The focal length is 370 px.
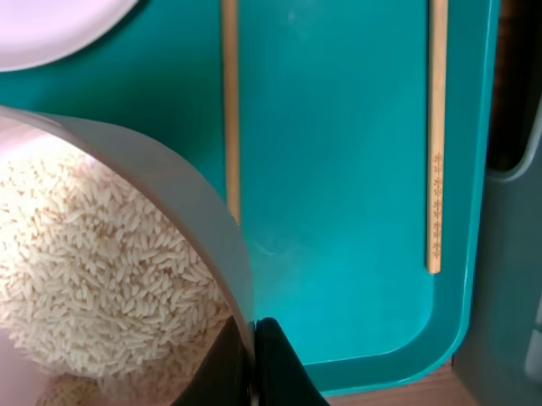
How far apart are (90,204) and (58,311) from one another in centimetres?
4.0

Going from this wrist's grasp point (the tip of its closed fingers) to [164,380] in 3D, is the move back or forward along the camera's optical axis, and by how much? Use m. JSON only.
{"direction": "forward", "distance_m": 0.027}

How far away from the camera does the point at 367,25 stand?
17.0 centimetres

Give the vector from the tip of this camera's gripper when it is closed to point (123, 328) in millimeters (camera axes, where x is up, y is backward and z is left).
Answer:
(-9, -27, 44)

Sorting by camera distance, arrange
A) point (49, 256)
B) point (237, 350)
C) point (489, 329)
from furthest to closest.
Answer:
point (489, 329) → point (49, 256) → point (237, 350)

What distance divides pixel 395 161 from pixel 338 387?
15.0 centimetres

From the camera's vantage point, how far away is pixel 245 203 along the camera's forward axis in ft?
0.653

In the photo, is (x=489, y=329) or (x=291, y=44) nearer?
(x=291, y=44)

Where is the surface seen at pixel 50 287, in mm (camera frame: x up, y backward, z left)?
(-29, -121, 75)

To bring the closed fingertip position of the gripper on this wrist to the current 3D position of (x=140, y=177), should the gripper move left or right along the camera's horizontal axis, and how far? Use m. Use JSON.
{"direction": "left", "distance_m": 0.022}

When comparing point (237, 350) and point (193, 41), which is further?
point (193, 41)

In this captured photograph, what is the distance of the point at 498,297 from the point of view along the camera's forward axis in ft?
0.662

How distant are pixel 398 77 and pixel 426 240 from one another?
94 mm

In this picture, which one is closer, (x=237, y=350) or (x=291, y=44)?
(x=237, y=350)

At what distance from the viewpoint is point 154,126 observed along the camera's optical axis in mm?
180

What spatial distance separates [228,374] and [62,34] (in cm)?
16.5

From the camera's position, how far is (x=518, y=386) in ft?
0.643

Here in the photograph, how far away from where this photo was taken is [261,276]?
0.713ft

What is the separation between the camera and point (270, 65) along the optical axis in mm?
174

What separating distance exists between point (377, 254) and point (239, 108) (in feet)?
0.376

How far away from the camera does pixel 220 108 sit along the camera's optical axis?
0.180 m

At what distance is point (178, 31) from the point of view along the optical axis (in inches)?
6.49

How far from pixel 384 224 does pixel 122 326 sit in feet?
0.482

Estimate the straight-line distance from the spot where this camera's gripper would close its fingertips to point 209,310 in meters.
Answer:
0.030

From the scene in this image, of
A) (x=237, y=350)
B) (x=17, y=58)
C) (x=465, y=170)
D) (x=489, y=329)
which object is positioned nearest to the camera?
(x=237, y=350)

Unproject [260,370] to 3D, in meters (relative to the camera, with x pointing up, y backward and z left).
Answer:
(-0.032, -0.070, 0.002)

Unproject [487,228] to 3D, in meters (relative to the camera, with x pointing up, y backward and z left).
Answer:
(-0.014, -0.203, -0.117)
